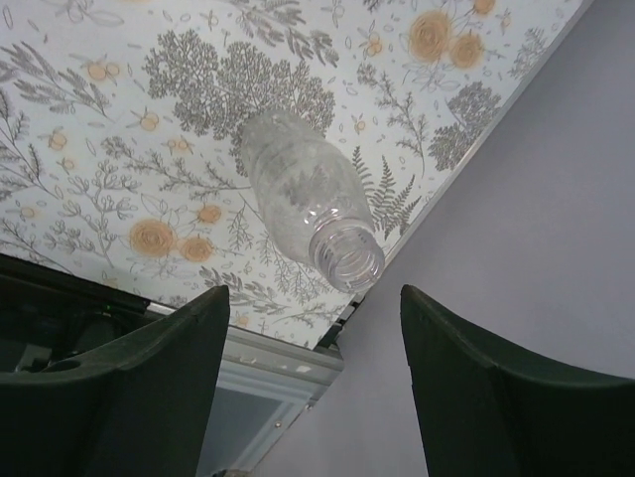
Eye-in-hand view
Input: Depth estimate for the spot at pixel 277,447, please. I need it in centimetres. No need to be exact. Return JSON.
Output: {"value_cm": 57}
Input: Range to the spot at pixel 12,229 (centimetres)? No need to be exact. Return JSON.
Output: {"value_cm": 32}
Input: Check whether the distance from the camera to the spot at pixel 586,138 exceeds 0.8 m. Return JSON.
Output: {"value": false}
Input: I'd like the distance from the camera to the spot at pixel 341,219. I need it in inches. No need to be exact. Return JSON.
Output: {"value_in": 7}
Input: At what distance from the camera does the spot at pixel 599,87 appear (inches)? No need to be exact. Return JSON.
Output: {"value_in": 14}
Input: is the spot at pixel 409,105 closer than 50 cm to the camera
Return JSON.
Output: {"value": true}
